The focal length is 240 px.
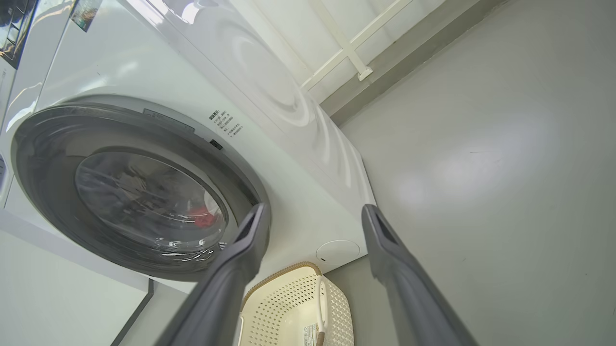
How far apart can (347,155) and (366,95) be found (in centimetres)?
53.9

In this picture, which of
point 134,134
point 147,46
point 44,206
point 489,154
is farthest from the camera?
point 489,154

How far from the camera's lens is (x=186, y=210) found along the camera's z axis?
0.637 m

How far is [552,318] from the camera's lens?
327 mm

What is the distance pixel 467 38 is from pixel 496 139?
0.587 m

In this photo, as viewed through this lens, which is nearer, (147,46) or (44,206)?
(147,46)

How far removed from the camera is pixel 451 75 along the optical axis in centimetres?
82.8

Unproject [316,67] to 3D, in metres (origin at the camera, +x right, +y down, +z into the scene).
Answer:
(0.060, -0.636, 1.197)

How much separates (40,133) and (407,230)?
721mm

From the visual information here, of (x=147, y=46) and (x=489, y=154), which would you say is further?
(x=489, y=154)

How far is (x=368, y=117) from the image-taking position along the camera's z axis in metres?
1.066

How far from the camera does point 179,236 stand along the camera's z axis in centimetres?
60.7

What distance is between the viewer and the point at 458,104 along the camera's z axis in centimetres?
72.1

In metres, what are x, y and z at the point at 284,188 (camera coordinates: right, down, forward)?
(-0.039, -0.007, 0.451)

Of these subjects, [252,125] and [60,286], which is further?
[60,286]

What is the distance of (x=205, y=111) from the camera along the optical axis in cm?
35.5

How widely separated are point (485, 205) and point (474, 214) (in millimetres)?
29

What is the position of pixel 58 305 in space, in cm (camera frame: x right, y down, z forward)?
(-163.8, 76.2, 150.8)

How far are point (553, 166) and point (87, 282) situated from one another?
2.314 m

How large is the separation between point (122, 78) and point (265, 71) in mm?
288

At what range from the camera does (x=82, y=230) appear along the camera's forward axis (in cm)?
50.1

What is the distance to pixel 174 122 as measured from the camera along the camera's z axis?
34.7 cm

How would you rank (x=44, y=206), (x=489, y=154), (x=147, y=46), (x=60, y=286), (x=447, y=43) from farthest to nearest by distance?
(x=60, y=286), (x=447, y=43), (x=489, y=154), (x=44, y=206), (x=147, y=46)
